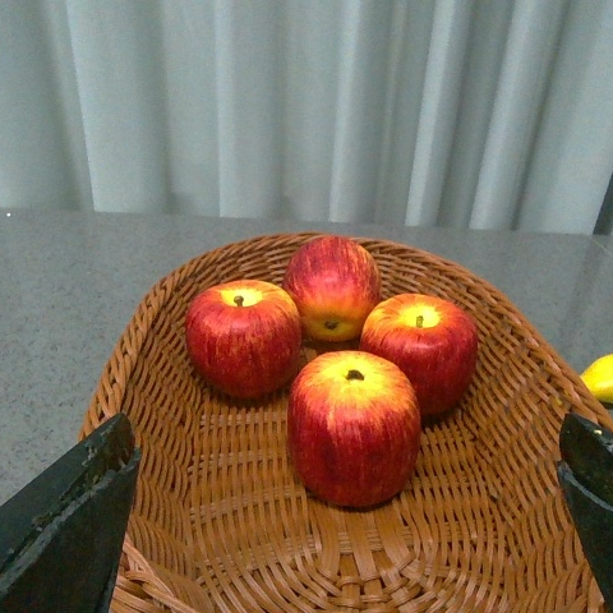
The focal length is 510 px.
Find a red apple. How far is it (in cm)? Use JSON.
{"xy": [424, 332], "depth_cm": 28.1}
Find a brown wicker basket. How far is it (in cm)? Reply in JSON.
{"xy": [229, 535], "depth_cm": 23.8}
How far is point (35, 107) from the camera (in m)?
0.629
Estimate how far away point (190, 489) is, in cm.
26.0
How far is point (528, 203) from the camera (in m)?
0.663
